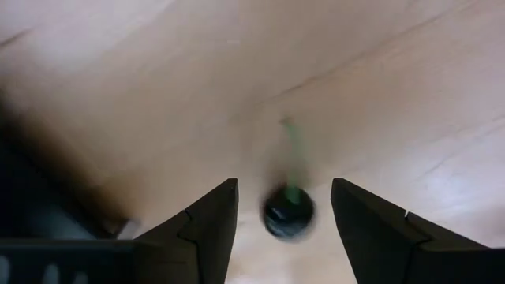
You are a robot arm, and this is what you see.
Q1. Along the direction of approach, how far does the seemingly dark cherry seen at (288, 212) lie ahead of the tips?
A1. 0.5 centimetres

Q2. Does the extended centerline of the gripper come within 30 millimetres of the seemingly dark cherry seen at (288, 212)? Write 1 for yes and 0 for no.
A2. 1

